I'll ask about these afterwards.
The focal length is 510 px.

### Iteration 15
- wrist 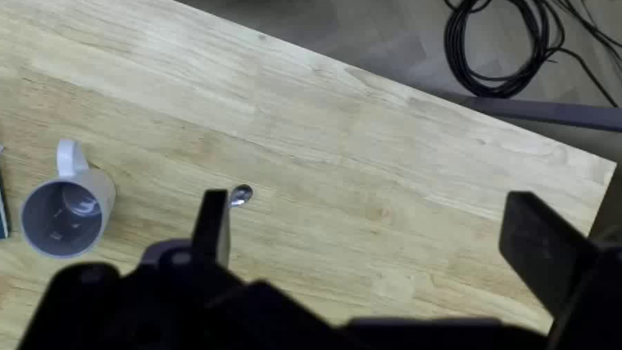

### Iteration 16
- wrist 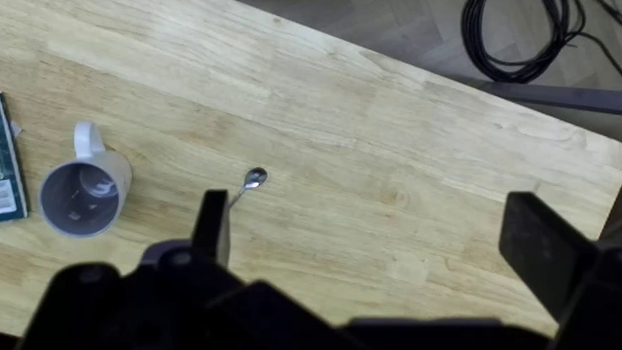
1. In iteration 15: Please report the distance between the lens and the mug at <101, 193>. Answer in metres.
0.541 m
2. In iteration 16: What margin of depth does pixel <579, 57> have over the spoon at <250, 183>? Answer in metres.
0.959 m
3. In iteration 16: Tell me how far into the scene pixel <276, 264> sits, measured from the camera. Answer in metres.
0.711 m
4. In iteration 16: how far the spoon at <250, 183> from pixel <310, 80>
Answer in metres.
0.157 m
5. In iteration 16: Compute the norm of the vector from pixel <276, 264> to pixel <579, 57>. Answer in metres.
1.361 m
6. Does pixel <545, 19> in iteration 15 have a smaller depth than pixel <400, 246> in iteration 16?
nope
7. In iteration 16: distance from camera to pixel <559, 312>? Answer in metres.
0.136 m
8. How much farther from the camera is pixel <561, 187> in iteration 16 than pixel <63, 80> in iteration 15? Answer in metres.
0.159 m
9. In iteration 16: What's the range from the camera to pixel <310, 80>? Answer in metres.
0.662 m
